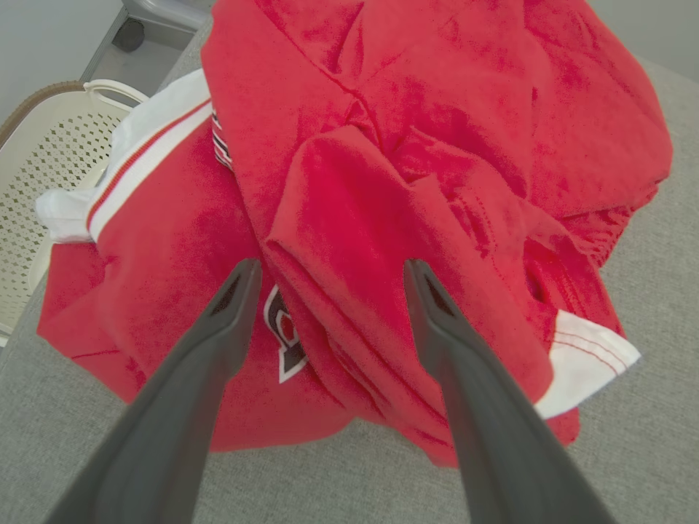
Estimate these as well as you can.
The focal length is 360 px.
Please report the distance between the lens and point (317, 273). Use centimetres.
Answer: Around 10.4 cm.
what is distance between the red garment at (437, 110) and point (316, 399)
Use centimetres.
Answer: Around 11.9 cm.
How far does the camera sit from the red garment at (437, 110)? Use centimetres.
Answer: Around 13.4 cm.
